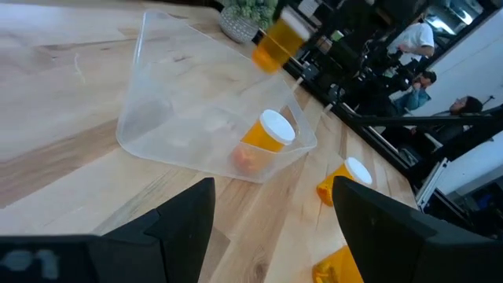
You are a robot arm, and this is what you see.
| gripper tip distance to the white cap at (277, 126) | 0.172 metres |
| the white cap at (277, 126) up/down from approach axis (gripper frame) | down 0.021 metres |
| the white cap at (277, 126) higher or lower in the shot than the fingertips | higher |
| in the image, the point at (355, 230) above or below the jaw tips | below |
